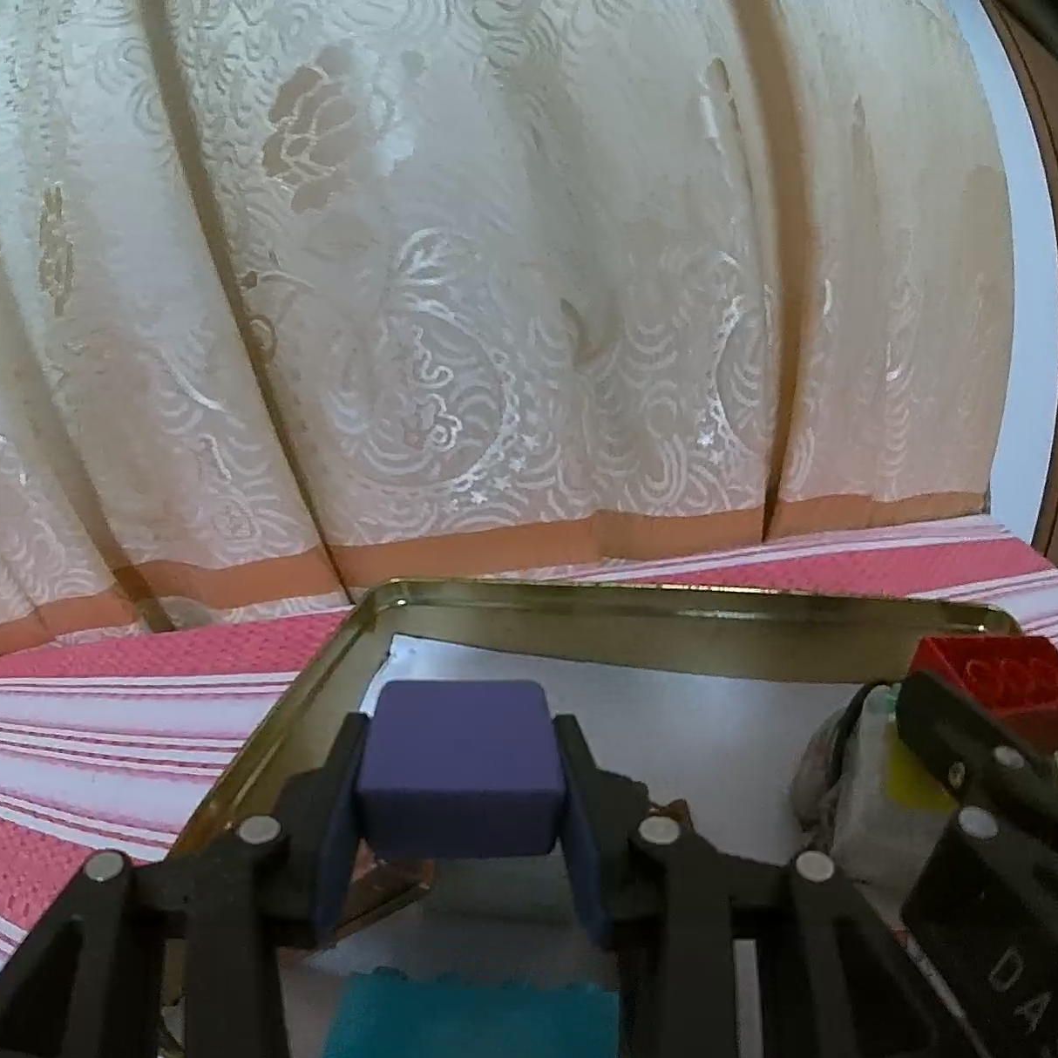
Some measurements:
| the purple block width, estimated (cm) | 3.9 |
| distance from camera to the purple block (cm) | 9.8 |
